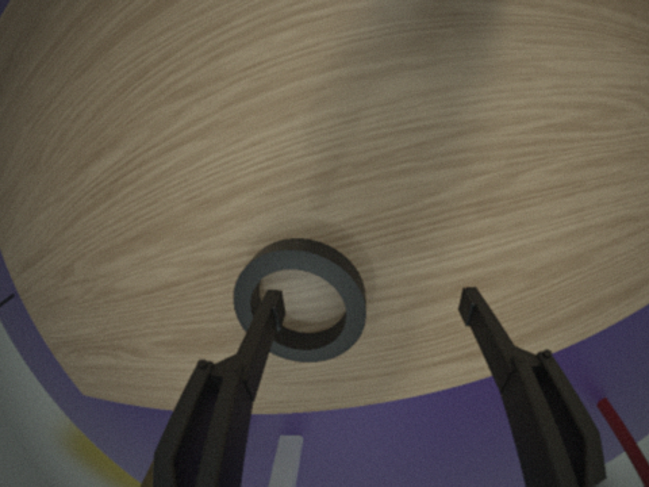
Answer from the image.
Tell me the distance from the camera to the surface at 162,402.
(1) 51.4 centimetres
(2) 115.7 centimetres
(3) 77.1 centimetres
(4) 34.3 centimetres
4

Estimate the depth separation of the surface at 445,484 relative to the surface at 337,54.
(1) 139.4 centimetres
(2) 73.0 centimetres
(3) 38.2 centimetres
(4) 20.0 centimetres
1

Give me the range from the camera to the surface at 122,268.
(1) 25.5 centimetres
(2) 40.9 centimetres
1

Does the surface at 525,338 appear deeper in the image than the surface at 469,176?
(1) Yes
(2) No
1

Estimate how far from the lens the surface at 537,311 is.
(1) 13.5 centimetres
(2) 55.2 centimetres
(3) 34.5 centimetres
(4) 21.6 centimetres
4

